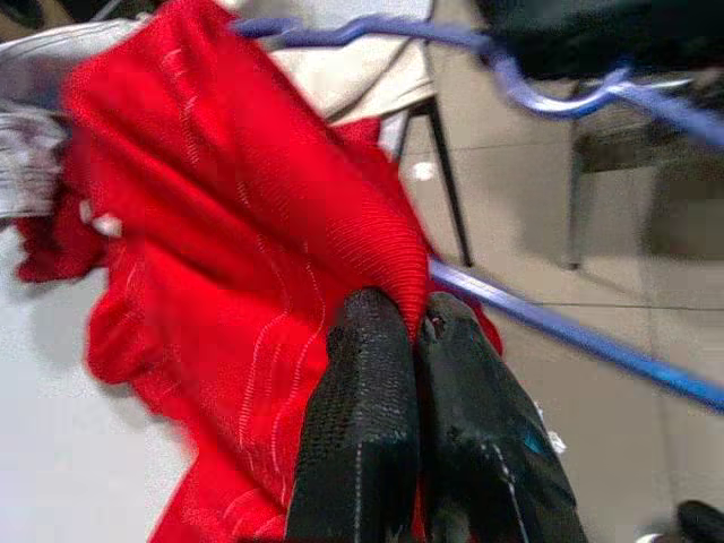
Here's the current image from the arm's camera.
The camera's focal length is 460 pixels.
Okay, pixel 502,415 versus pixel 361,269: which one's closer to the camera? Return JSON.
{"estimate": "pixel 502,415"}
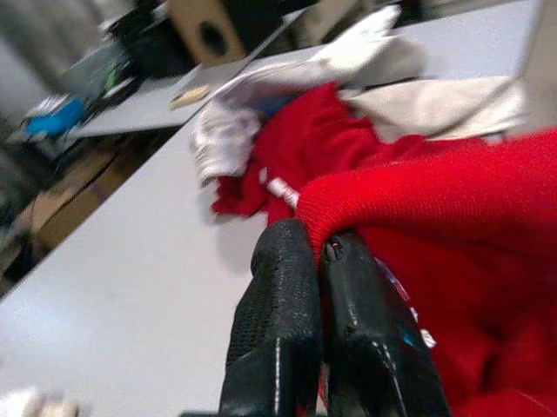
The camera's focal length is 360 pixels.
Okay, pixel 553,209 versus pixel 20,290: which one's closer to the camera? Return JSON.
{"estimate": "pixel 553,209"}
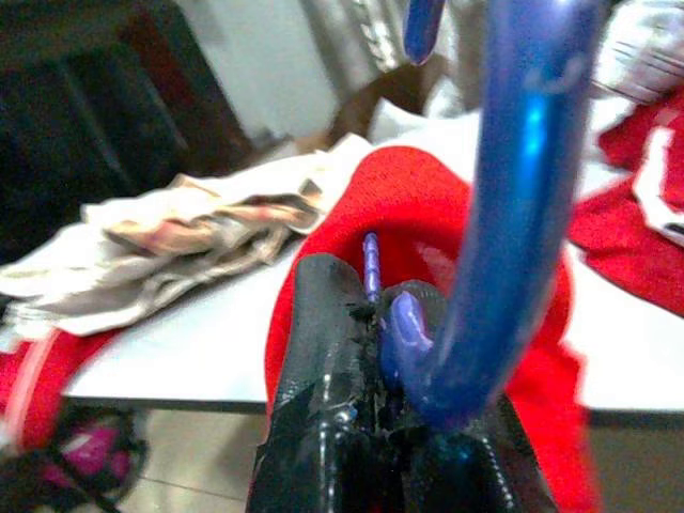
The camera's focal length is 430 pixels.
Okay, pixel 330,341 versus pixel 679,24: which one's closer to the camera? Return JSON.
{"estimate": "pixel 330,341"}
